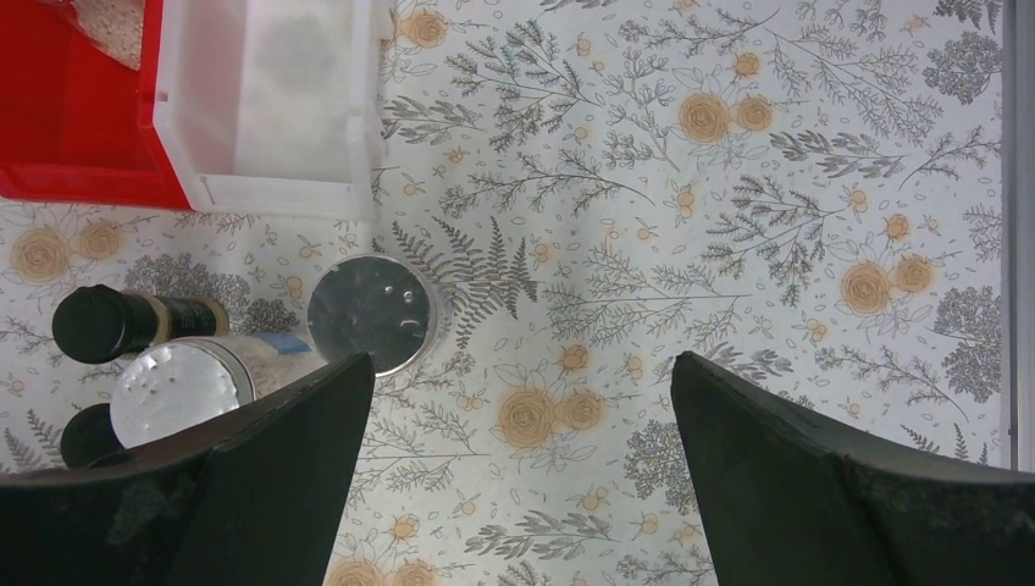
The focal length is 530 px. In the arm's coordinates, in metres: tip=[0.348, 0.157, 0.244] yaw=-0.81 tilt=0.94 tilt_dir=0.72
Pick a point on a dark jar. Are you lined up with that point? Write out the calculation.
Dark jar: at (104, 322)
Spot straight below the gripper: (508, 345)
Offset right in the image ≈ -0.212 m
Offset up in the image ≈ 0.015 m
Image right, in the arm's axes = (cos(yaw), sin(yaw)) = (cos(-0.81), sin(-0.81)) = (0.689, -0.724)
Image up, in the arm's axes = (-sin(yaw), cos(yaw)) = (0.724, 0.689)
Move = offset right × image right + offset up × image up = -0.212 × (0.689, -0.724) + 0.015 × (0.724, 0.689) = (-0.135, 0.164) m
Target = tip + move = (0.348, 0.157) + (-0.135, 0.164) = (0.213, 0.321) m
Distance to move = √((-0.135)² + 0.164²) = 0.212 m
Lined up (within 0.02 m)? 0.212 ≥ 0.02, so no
